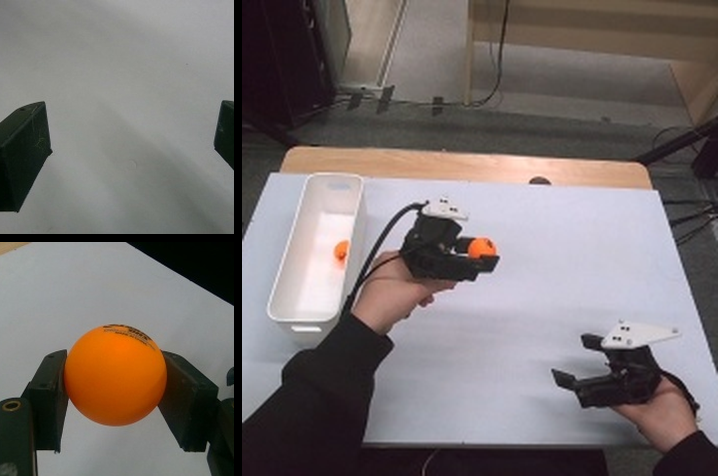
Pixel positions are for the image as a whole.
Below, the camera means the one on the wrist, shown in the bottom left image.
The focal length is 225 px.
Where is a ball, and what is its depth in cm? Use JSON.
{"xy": [115, 375], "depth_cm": 8.1}
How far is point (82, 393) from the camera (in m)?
0.09
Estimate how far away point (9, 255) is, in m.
0.35
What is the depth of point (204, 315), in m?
0.37
